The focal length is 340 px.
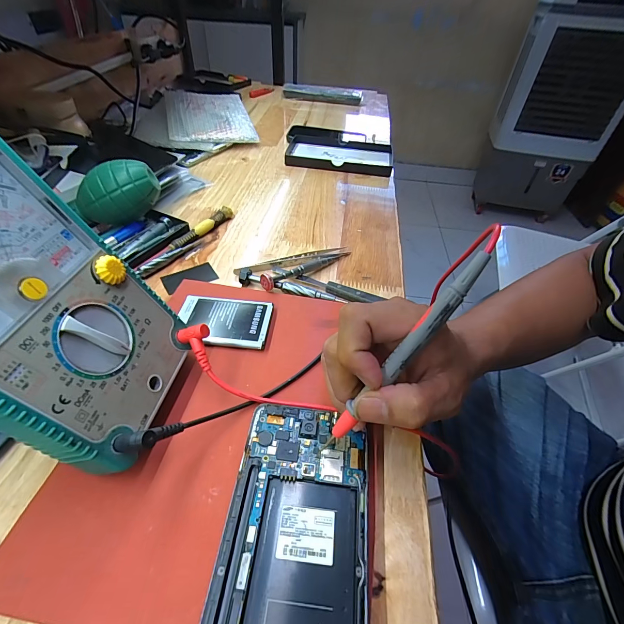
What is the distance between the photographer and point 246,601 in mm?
162

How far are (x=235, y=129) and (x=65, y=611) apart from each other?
2.134ft

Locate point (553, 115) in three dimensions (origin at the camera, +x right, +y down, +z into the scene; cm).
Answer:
(122.6, -99.8, 170.5)

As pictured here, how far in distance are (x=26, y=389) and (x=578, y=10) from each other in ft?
7.39

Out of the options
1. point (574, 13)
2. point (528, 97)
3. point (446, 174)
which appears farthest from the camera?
point (446, 174)

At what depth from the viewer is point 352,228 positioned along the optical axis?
43.4cm

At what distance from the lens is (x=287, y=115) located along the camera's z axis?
77.8cm

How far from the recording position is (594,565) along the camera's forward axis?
0.29 metres

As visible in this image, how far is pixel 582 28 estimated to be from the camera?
1468 millimetres

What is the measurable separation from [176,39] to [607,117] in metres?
2.03

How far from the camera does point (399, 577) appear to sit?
0.594ft

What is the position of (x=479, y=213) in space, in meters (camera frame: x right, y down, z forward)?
(1.057, -0.624, 2.117)

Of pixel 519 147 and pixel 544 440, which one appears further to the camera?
pixel 519 147

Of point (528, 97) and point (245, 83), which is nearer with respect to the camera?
point (245, 83)

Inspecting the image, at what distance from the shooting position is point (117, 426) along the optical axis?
18.8 cm

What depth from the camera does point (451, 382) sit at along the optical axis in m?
0.19

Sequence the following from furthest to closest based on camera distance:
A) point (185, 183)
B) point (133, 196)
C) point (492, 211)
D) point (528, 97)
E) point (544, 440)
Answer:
point (492, 211) > point (528, 97) > point (185, 183) > point (544, 440) > point (133, 196)

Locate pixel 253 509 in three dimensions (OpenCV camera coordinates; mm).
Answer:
(-33, 111, 189)

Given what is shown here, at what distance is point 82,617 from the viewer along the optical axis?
0.16m

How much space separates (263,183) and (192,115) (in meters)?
0.25

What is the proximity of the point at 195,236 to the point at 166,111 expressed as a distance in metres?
0.41

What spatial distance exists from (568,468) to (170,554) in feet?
1.35

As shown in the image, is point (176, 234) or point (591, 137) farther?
point (591, 137)
